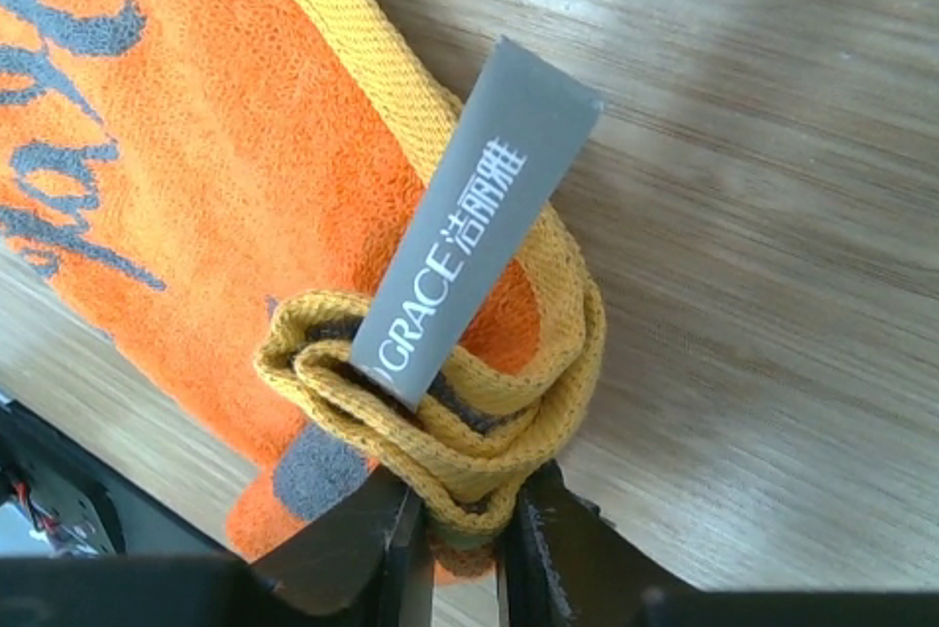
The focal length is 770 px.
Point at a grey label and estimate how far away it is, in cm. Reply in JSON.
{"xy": [527, 120], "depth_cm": 8.7}
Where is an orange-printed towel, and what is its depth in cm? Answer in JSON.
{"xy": [160, 87], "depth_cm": 14.6}
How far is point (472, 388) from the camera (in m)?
0.113
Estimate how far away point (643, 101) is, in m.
0.109
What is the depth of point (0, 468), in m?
0.399
